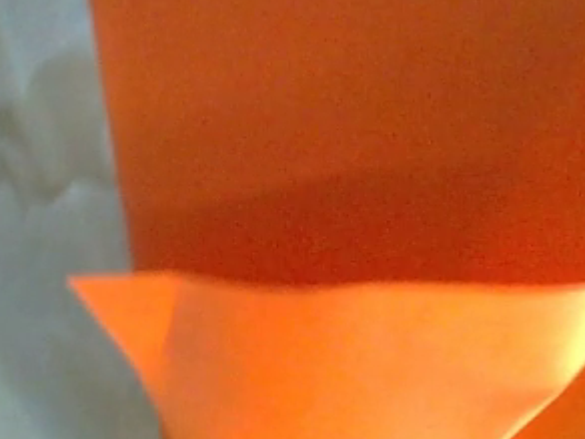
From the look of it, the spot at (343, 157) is 11 cm from the camera.
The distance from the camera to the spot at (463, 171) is 10 cm.
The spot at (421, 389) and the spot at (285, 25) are 5 cm apart.
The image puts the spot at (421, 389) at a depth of 11 cm.
